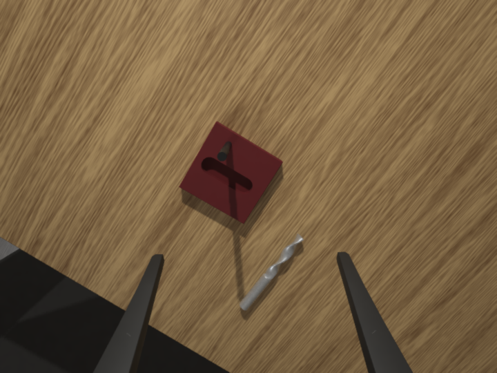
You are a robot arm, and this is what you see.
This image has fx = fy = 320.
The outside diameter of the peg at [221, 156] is 6 mm.
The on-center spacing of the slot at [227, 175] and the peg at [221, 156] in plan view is 26 mm.
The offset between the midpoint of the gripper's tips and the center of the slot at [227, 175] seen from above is 24 mm.
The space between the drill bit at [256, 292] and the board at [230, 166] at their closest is 44 mm.
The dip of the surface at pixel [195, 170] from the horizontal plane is 0 degrees.
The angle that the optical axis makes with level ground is 77 degrees.
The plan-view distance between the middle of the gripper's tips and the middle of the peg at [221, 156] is 45 mm.
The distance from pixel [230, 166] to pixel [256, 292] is 119 mm.
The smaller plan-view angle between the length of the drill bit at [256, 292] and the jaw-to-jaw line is 53 degrees.
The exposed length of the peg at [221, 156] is 70 mm.
